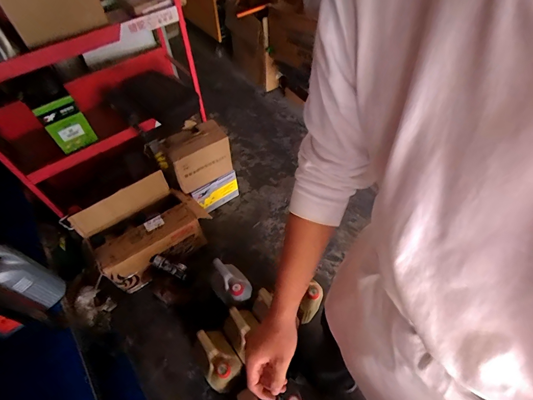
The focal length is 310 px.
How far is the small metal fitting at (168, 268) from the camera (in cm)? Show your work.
Opposite edges: (151, 258), (187, 275)
Physical size ≈ 17.4 cm
Apparent size = √((187 - 151)² + (275 - 258)²) = 40 px
Distance from the camera = focal length × physical size / apparent size = 310 × 17.4 / 40 = 134.8 cm
